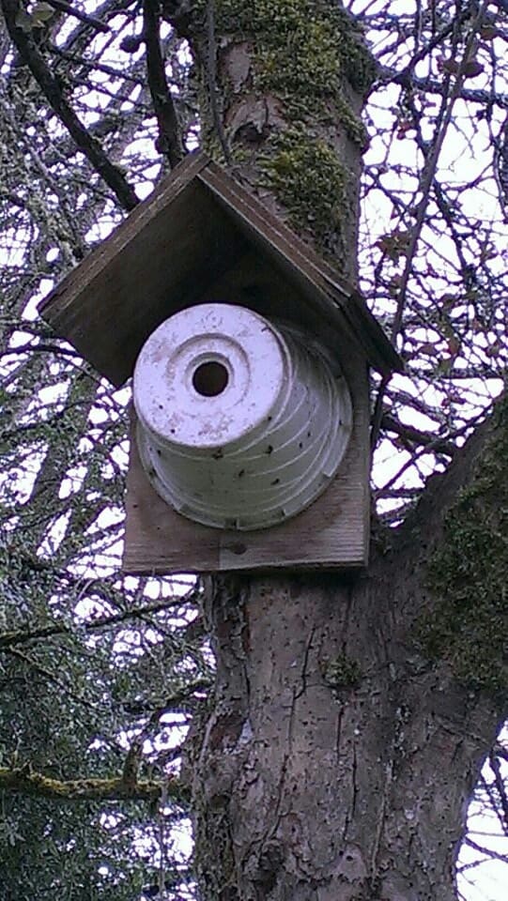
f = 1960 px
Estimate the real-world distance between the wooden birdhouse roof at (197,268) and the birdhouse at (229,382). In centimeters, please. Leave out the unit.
18
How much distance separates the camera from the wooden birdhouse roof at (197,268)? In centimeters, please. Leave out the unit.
184
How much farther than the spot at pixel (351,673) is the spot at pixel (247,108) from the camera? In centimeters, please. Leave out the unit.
26
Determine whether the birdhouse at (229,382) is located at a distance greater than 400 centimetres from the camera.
no
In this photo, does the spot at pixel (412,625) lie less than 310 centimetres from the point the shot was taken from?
yes
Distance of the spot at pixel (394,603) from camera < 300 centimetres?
yes
